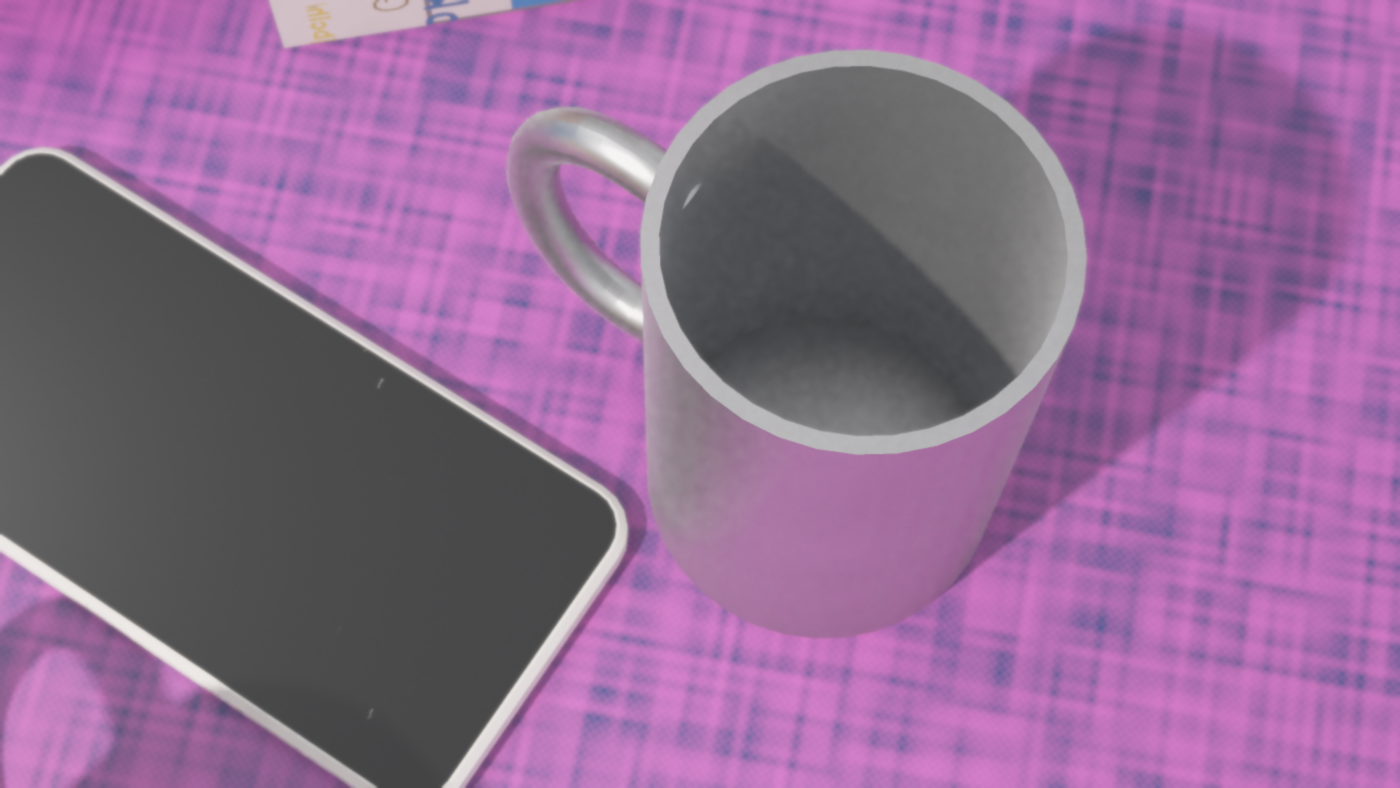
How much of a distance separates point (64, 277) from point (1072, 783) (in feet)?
0.75

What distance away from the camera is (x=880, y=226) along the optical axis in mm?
415

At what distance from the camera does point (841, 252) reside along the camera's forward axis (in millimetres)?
428

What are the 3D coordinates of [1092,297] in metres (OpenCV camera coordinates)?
(0.083, -0.020, 0.465)

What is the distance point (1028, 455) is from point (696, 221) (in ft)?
0.34

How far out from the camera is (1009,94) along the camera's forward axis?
1.583 ft

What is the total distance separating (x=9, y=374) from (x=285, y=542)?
6.8 centimetres

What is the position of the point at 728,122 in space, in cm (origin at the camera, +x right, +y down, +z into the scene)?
(0.5, -4.5, 36.3)

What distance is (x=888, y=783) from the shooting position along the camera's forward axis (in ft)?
1.40

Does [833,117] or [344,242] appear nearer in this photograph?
[833,117]

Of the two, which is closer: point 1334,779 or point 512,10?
point 1334,779

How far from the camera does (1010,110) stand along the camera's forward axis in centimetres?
35.9

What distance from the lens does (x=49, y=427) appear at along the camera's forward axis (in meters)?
0.44

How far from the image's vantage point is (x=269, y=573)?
432mm

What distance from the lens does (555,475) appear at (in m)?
0.44

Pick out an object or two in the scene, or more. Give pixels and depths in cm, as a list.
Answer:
- mug (826, 315): 45.7 cm

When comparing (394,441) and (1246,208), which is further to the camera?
(1246,208)

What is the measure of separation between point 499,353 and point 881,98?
0.12 meters
